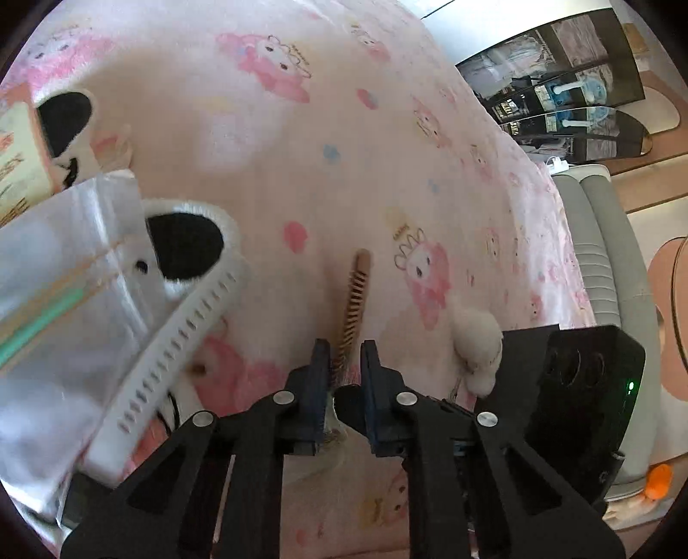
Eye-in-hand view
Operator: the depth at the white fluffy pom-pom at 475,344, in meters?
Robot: 0.217m
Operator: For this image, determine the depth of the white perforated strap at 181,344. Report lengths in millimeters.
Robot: 80mm
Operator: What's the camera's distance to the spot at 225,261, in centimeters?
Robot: 9.5cm
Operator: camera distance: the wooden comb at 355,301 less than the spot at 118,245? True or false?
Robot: false
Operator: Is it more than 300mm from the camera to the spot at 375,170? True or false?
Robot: false
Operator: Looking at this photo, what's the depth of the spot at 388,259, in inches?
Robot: 7.3in
